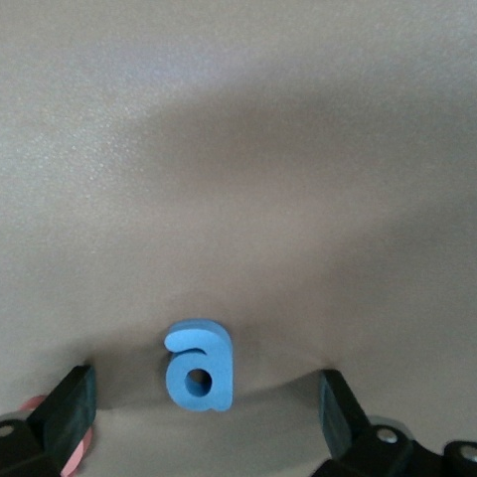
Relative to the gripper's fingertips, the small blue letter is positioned 0 cm to the left, 1 cm up and 2 cm back.
